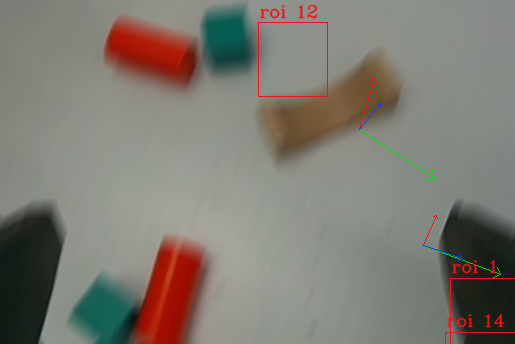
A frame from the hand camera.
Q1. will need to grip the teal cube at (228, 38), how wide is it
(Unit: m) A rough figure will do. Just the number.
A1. 0.03

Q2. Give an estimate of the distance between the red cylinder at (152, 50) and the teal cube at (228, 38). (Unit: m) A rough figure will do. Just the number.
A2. 0.04

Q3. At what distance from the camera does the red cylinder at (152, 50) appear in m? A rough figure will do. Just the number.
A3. 0.37

